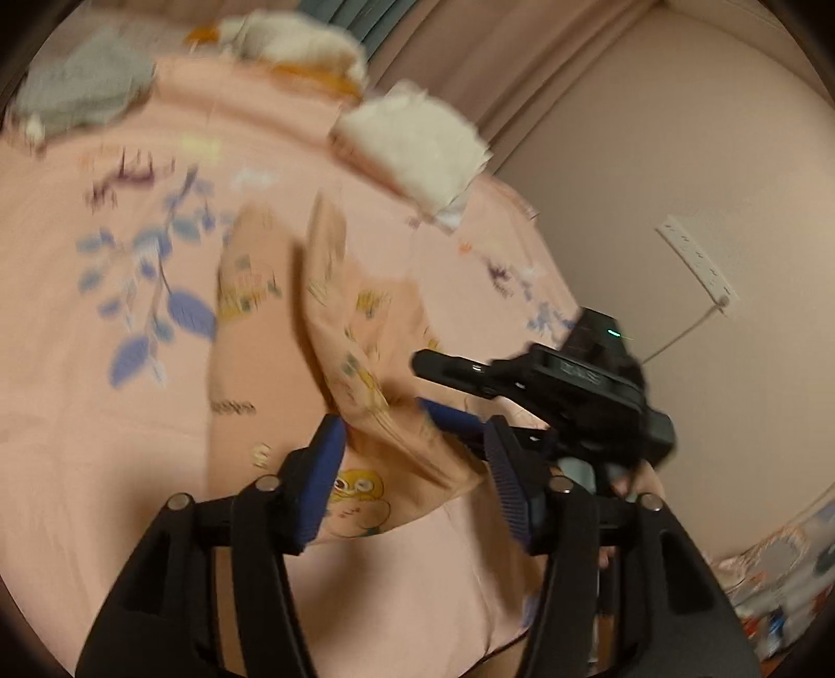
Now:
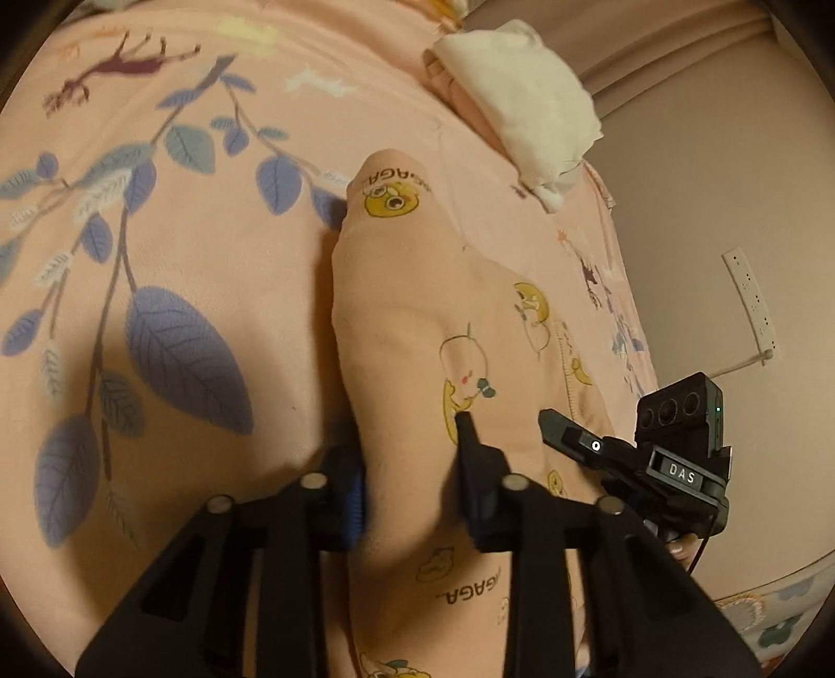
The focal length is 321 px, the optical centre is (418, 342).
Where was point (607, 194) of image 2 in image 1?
[526, 206]
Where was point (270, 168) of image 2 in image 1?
[229, 235]
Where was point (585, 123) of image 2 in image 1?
[467, 152]
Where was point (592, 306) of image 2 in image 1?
[498, 297]
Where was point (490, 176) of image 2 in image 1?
[385, 215]
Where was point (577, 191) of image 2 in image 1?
[486, 210]
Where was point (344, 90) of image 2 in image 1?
[270, 178]
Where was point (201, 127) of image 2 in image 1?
[188, 215]
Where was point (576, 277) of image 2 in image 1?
[476, 277]
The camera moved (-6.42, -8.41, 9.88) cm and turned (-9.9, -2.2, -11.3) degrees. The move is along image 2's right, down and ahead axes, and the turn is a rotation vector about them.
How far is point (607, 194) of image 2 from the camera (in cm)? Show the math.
In image 1: (526, 206)
Lens distortion: too large to triangulate
Depth ≈ 69.7 cm
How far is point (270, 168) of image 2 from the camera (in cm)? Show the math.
In image 1: (229, 235)
Lens distortion: too large to triangulate
Depth ≈ 12.6 cm
